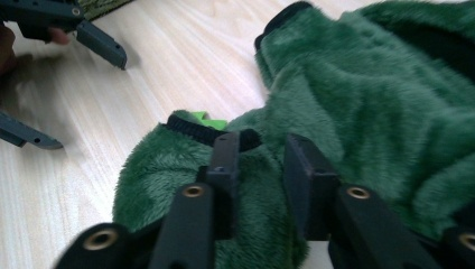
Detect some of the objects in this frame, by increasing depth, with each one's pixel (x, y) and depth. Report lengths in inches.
- bright green object: [396, 119]; 4.4 in
- bright green object: [217, 124]; 6.7 in

